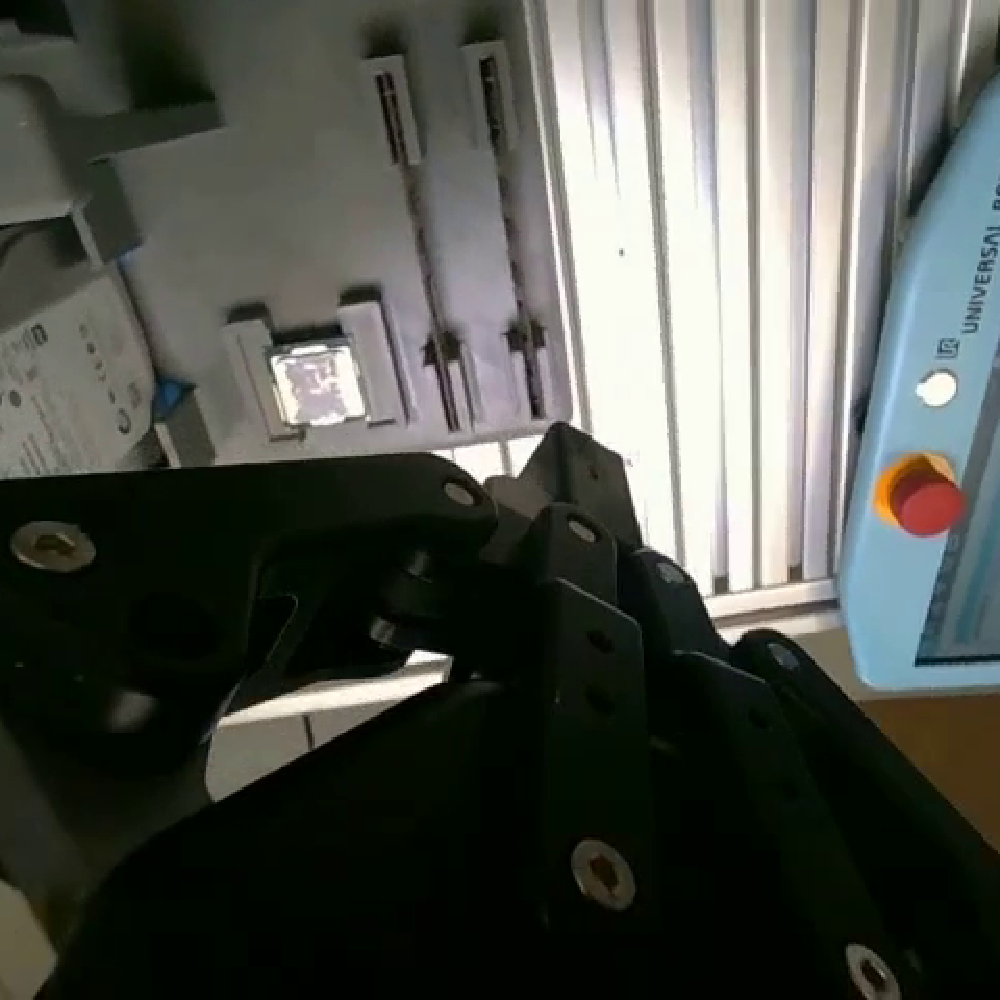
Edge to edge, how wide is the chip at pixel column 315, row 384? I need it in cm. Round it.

about 4 centimetres

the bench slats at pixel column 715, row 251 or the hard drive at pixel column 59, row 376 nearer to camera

the hard drive

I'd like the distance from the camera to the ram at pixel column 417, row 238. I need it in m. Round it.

about 0.33 metres

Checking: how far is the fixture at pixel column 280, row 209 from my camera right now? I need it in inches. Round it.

about 13 inches

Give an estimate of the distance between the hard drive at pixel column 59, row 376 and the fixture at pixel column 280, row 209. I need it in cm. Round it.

about 10 centimetres

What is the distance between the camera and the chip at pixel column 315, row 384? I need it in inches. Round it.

about 13 inches

